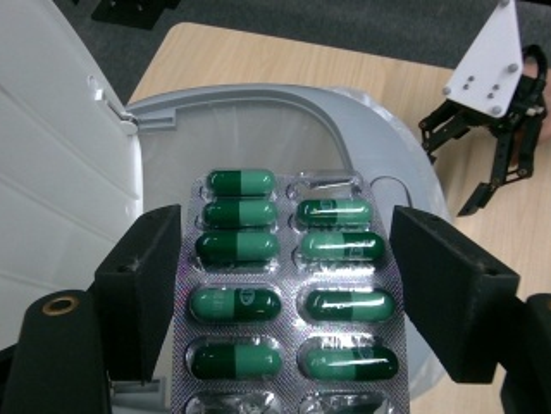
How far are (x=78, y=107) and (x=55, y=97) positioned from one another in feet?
0.053

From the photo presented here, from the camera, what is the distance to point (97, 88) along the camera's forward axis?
19.5 centimetres

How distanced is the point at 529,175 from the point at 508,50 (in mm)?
115

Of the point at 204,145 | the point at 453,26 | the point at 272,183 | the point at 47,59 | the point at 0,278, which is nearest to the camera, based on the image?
the point at 272,183

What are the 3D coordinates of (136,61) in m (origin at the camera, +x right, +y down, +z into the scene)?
(-0.564, -0.591, 1.482)

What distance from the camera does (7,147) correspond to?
132 mm

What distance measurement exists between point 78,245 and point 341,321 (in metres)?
0.140

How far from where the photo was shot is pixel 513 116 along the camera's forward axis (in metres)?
0.348

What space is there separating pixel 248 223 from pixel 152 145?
0.172 meters

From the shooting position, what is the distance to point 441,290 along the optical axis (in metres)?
0.080

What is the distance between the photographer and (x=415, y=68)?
1.740ft

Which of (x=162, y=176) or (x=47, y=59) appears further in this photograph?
(x=162, y=176)

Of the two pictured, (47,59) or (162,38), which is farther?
(162,38)

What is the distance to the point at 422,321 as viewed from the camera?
88mm

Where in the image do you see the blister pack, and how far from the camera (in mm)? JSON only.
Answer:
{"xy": [288, 292], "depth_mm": 81}

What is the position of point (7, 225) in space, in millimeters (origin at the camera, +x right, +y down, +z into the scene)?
(-97, 7, 129)

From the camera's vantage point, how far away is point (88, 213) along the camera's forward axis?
0.180 metres

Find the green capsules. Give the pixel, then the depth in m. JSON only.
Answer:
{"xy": [235, 304], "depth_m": 0.075}

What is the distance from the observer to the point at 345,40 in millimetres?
1456
